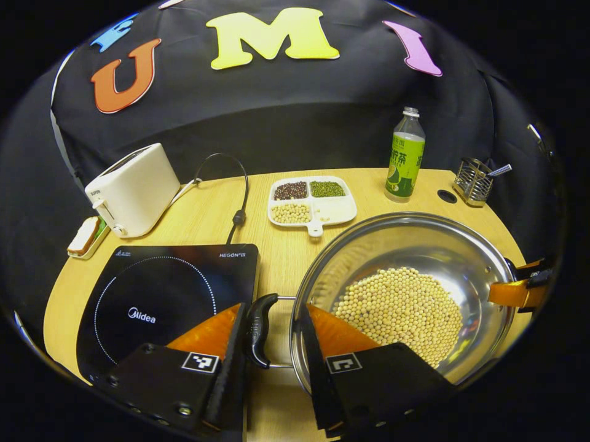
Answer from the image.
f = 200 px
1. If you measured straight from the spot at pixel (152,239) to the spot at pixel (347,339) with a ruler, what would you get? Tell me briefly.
Just about 39.0 centimeters.
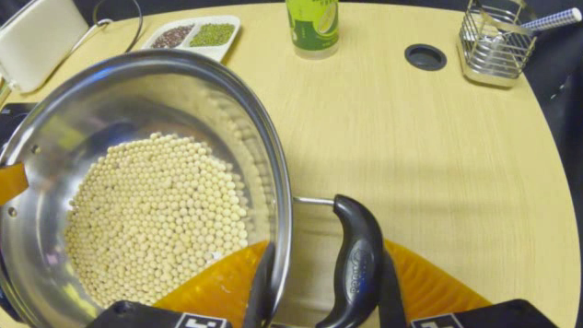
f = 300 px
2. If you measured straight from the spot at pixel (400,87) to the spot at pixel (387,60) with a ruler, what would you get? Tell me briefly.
Just about 5.6 centimeters.
